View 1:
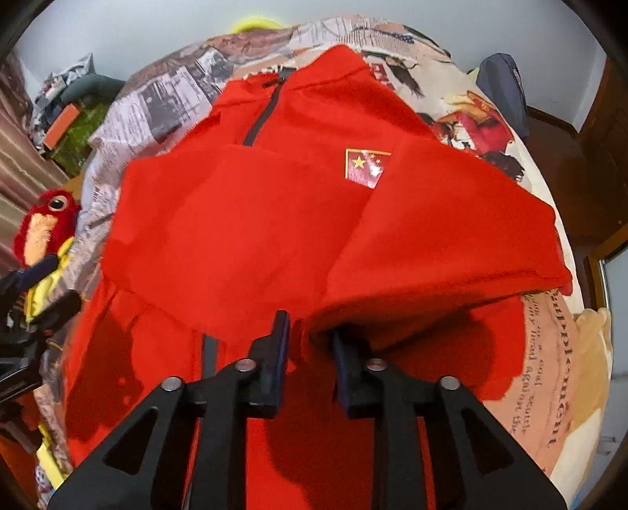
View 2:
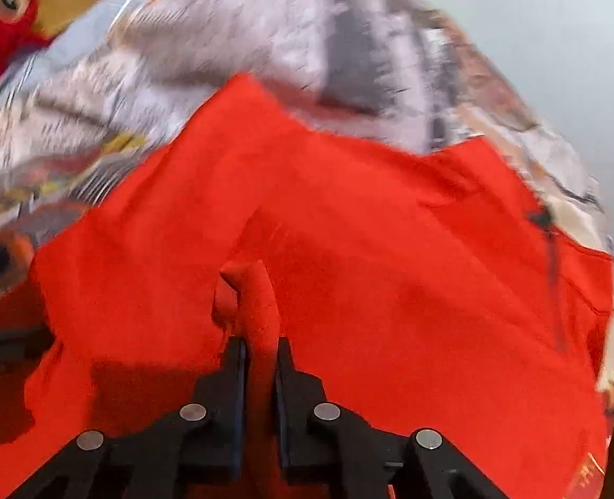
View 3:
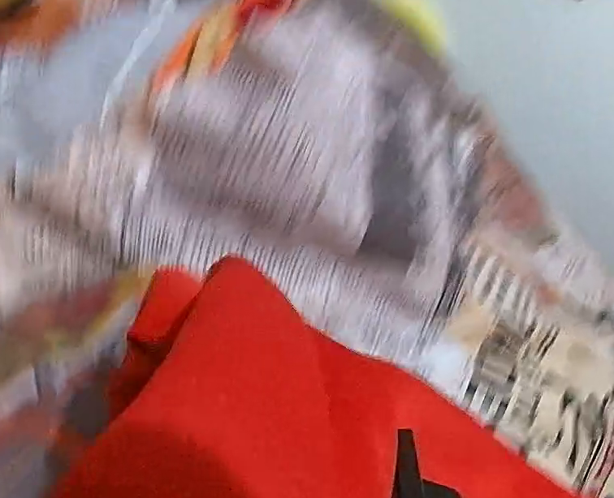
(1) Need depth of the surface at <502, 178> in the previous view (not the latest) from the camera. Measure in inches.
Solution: 9.8 inches
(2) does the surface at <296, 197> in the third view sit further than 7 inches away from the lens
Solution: yep
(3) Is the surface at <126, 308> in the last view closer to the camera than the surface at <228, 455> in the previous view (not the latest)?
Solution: nope
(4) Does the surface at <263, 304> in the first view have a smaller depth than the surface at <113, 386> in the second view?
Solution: nope
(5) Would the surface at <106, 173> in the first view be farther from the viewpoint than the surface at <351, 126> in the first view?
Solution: yep
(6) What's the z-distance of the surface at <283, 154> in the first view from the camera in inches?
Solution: 7.1 inches
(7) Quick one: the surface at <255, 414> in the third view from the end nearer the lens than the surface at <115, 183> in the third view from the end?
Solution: yep
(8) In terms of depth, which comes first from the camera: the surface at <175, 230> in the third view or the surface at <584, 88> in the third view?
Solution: the surface at <175, 230> in the third view
